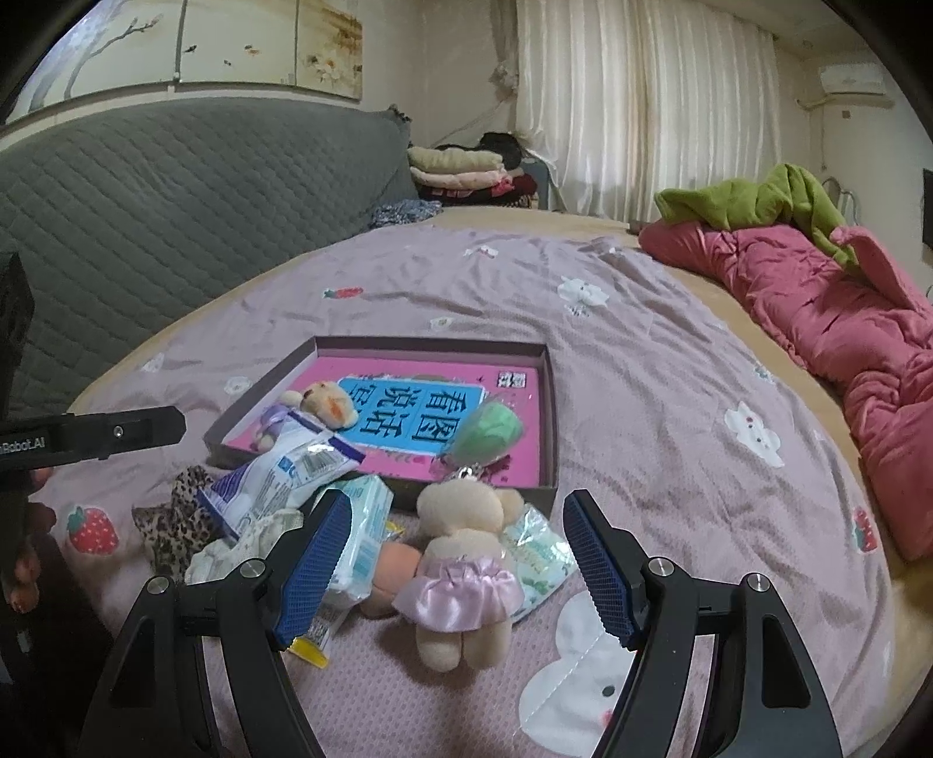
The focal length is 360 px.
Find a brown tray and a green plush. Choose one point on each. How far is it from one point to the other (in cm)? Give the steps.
Brown tray: pixel (432, 344), depth ≈ 42.9 cm
Green plush: pixel (487, 435), depth ≈ 25.8 cm
Difference across the image ≈ 10.6 cm
Depth difference = 42.9 − 25.8 = 17.1 cm
Distance = √(difference across the image² + depth difference²) = √(10.6² + 17.1²) = 20.1 cm
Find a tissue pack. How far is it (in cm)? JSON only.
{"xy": [362, 519], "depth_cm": 18.9}
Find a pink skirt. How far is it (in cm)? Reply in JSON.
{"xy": [461, 565], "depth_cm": 16.1}
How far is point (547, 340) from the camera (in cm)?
45.4
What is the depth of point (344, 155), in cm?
110.3
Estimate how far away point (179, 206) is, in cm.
53.6
